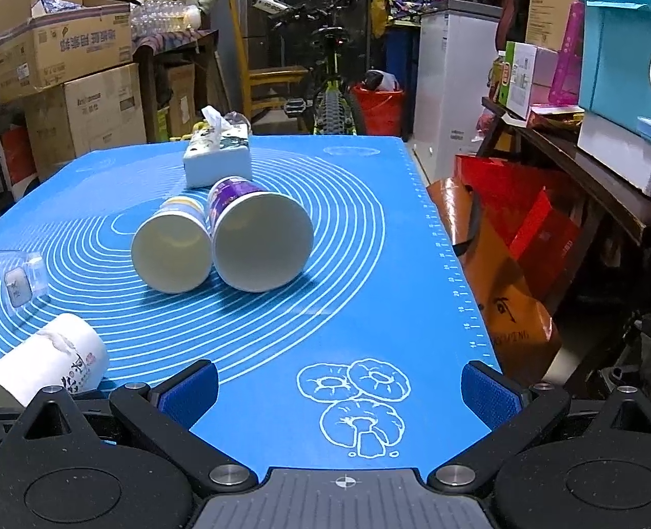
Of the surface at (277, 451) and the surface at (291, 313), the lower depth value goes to the surface at (277, 451).
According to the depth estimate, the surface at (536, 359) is 0.66 m from the camera.
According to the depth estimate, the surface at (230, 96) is 2.22 m from the camera.
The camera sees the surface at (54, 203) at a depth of 0.50 m.
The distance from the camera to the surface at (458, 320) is 0.28 m.
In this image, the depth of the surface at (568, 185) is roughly 0.86 m.
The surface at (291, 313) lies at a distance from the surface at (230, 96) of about 2.30 m.
